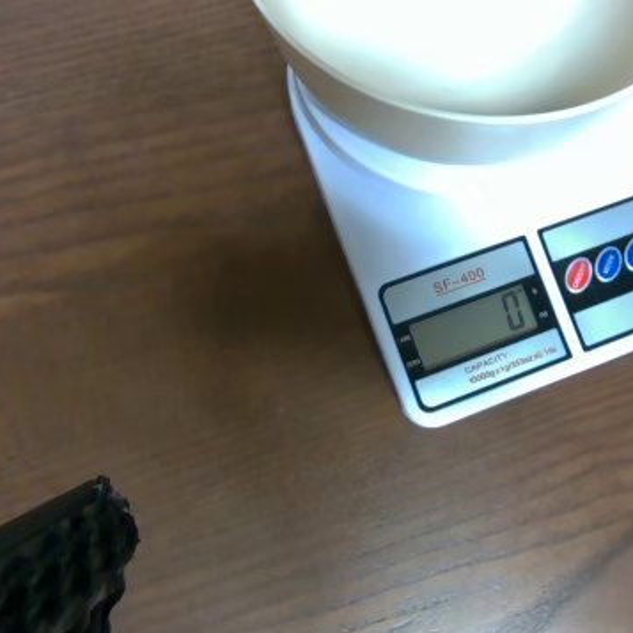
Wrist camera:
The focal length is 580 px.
To center on the display @ x=486, y=321, the arm must translate right.
Compared with the jaws, the white scale @ x=532, y=263 is off to the right.
The forward distance from the fingertips along the gripper's pointing direction to the display @ x=486, y=321 is 14.4 cm.
In the pointing direction, the distance still to close between the jaws and the white scale @ x=532, y=263 is 15.9 cm.
